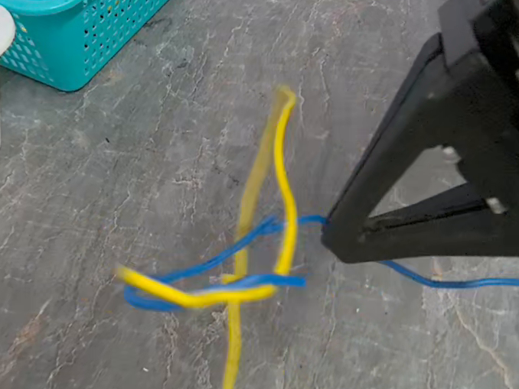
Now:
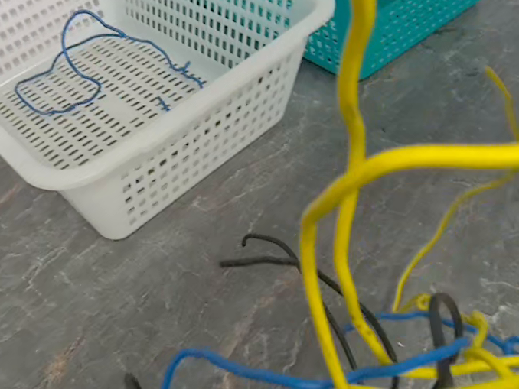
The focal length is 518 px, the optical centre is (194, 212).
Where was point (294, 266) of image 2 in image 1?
[33, 318]
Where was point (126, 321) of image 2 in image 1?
out of view
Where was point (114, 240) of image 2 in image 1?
out of view
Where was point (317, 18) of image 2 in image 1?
out of view
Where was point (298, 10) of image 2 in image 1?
out of view
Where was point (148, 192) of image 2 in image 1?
out of view
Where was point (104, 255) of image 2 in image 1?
out of view
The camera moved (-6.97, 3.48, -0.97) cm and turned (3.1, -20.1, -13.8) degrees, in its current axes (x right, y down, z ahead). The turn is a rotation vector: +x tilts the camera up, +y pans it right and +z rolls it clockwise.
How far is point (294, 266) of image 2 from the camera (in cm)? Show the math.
Match in image 1: (33, 318)
Lens distortion: small, but non-square pixels can throw off triangulation
Estimated depth ≈ 36.5 cm
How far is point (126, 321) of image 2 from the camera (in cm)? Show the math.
Match in image 1: out of view, so can't triangulate
Estimated depth ≈ 35.7 cm
